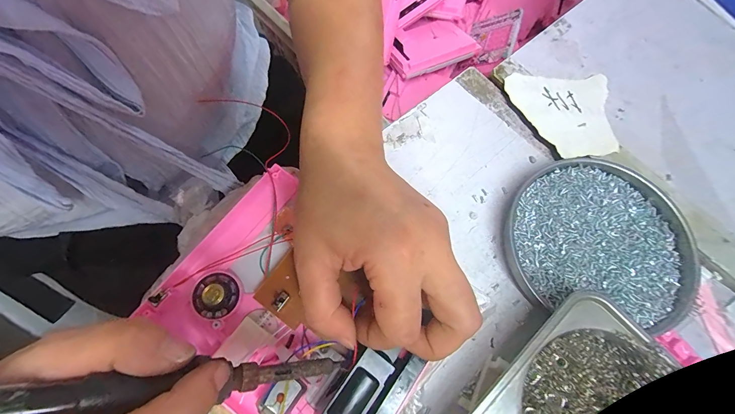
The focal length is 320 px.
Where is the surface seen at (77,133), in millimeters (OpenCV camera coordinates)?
(-167, -42, 187)

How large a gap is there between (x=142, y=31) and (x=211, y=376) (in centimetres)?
18.3

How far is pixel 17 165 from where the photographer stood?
0.156 metres

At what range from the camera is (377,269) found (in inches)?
5.90

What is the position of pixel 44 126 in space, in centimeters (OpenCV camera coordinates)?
(-17.7, -4.4, 17.8)

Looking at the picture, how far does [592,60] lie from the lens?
12.67 inches

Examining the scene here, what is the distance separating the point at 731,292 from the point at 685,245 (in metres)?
0.055

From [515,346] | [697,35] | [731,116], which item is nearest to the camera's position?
[515,346]

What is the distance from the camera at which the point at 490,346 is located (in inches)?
9.54

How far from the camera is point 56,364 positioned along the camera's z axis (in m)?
0.127

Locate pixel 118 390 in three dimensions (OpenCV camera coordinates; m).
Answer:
(-0.098, 0.072, 0.127)

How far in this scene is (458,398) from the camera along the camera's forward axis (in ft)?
0.755

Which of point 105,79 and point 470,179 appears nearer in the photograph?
point 105,79

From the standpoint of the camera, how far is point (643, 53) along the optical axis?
33.0cm

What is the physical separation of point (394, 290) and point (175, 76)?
0.628ft

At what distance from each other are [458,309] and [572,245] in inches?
6.25

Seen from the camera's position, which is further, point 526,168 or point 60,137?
point 526,168

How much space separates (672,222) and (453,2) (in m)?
0.651

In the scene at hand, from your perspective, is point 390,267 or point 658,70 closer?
point 390,267

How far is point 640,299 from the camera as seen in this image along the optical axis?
23.9cm

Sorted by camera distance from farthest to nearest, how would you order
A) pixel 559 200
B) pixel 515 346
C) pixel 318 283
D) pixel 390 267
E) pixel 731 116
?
pixel 731 116 > pixel 559 200 > pixel 515 346 > pixel 318 283 > pixel 390 267

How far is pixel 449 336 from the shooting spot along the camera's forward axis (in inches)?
6.39

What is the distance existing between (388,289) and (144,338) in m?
0.105
